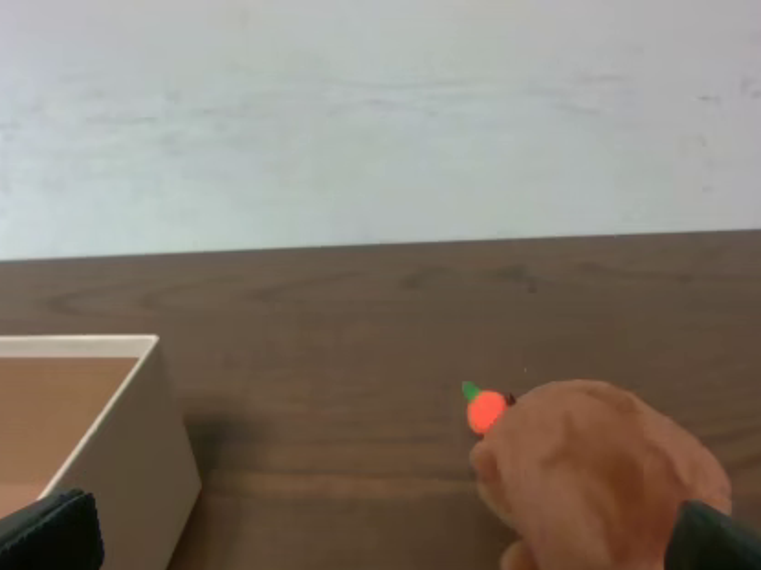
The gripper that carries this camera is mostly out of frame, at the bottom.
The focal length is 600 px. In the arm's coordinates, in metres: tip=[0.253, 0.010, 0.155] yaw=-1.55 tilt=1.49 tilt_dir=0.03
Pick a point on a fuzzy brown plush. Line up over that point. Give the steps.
Fuzzy brown plush: at (589, 466)
Spot straight below the gripper: below the picture
Error right in the picture ≈ 0.074 m
Error up in the picture ≈ 0.110 m
Picture right, in the arm's axes = (cos(yaw), sin(yaw)) = (cos(-1.55), sin(-1.55)) = (0.021, -1.000)
Picture up, in the arm's axes = (-sin(yaw), cos(yaw)) = (1.000, 0.021)
Move = error right · picture right + error up · picture up = 0.074 · (0.021, -1.000) + 0.110 · (1.000, 0.021) = (0.112, -0.072) m
New position = tip + move = (0.253, 0.010) + (0.112, -0.072) = (0.365, -0.062) m
Length of the move = √(0.112² + (-0.072)²) = 0.133 m
Lined up already (within 0.02 m)? 0.133 ≥ 0.02, so no
